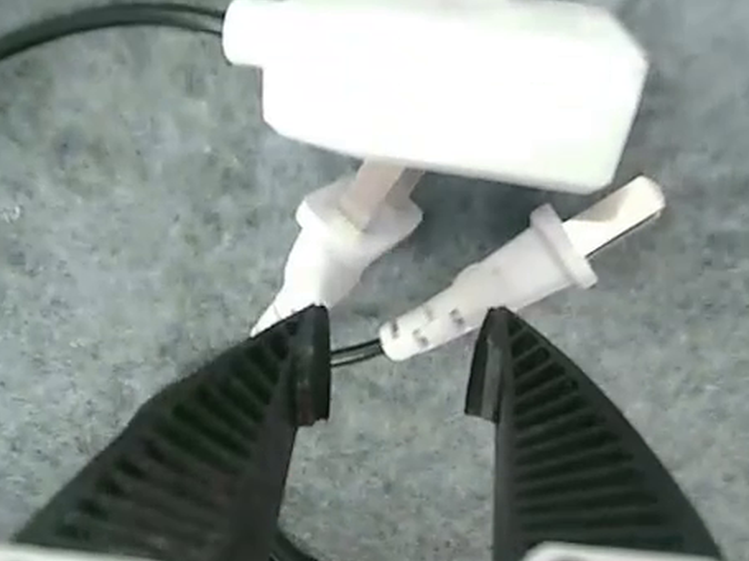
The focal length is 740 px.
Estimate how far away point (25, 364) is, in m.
0.15
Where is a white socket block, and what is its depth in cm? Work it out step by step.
Pixel: (446, 84)
Endpoints: (222, 42), (637, 108)
Apparent size = sqrt((637 - 222)^2 + (108 - 42)^2) = 420 px
Physical size: about 5.8 cm
Depth = focal length * physical size / apparent size = 740 * 5.8 / 420 = 10.2 cm
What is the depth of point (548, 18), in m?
0.10
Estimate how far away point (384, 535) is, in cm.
17.6
